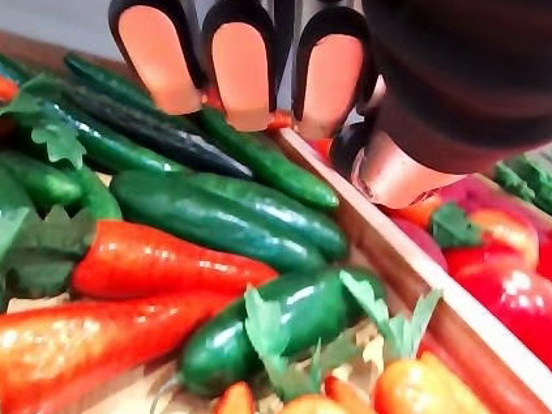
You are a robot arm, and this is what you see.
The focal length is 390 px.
- From where this photo was taken, how far away is the spot at (474, 67)?
- 0.062 meters.
- Checking: how far is the spot at (539, 372) from my camera right now?
- It's roughly 0.212 meters from the lens.
- Q: distance between the spot at (259, 289) and the spot at (242, 338)?
- That's roughly 0.037 meters.
- Looking at this photo, what's the depth of the spot at (424, 8)?
- Its depth is about 0.059 meters.
- Tell me how far into the scene the spot at (101, 254) sits, measured from the camera.
- Around 0.218 meters.
